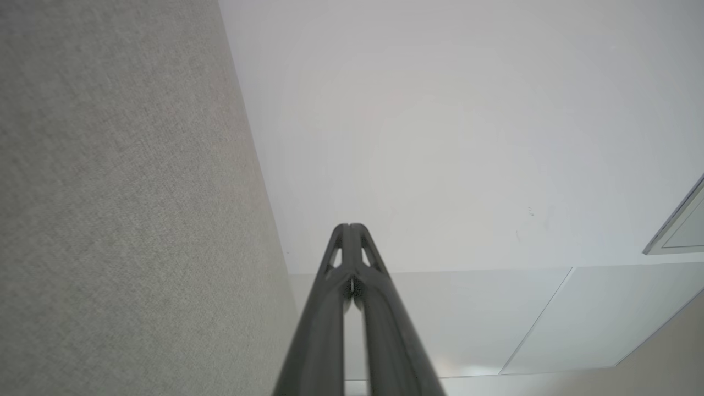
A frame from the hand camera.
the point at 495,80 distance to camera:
48.5 centimeters
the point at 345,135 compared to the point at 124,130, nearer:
the point at 124,130
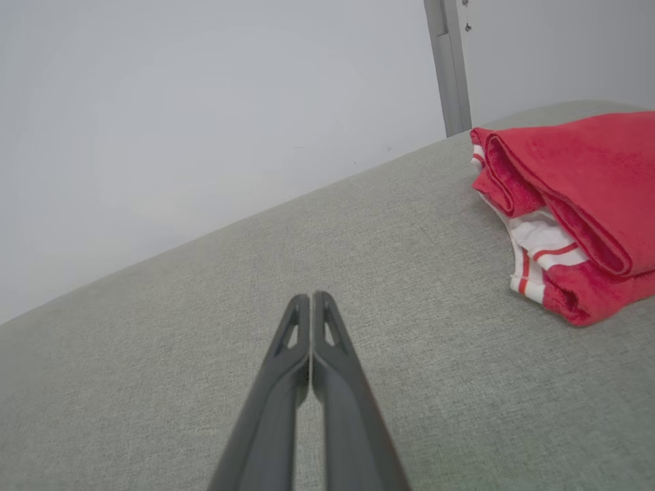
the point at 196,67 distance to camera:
51.4 centimeters
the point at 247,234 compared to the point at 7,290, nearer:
the point at 247,234
